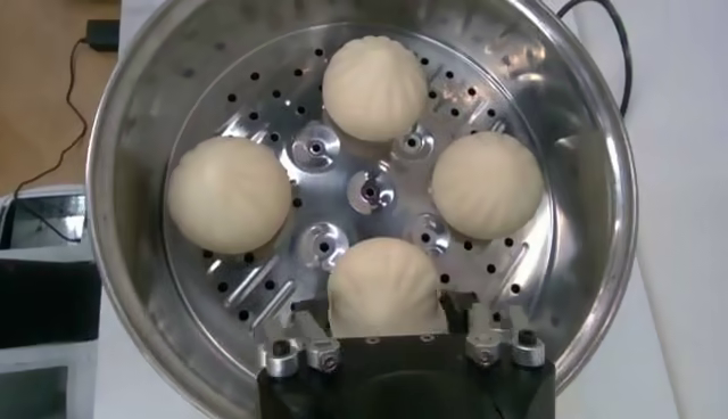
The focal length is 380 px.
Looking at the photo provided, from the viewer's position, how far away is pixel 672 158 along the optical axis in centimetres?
47.3

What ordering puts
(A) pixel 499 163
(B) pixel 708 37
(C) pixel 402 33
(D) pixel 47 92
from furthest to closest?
(D) pixel 47 92
(B) pixel 708 37
(C) pixel 402 33
(A) pixel 499 163

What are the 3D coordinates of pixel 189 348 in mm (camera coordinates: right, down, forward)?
(-94, 70, 197)

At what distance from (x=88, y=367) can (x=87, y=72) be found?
917 millimetres

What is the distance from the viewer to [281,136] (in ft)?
0.90

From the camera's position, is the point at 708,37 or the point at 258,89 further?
the point at 708,37

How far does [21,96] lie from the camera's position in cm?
112.7

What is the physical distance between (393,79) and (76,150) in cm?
123.9

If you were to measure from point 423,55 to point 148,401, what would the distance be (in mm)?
397

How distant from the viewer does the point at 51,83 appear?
114.7cm

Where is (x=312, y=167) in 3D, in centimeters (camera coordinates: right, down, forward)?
(-3.9, -3.5, 26.9)

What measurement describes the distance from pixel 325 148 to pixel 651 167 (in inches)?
17.07

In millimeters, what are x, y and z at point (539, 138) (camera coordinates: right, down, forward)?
(127, -57, 274)

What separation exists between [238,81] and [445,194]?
0.17 m

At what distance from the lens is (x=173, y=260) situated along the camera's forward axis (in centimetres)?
23.7

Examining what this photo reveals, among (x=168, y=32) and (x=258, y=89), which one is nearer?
(x=168, y=32)

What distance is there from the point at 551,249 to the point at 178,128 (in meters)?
0.27

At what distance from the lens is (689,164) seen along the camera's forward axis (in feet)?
1.55

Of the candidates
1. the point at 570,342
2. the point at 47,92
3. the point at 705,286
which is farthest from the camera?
the point at 47,92

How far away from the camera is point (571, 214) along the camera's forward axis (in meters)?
0.25

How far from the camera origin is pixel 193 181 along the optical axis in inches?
8.53

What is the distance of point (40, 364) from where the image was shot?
755 mm

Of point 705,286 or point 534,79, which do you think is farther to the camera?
point 705,286
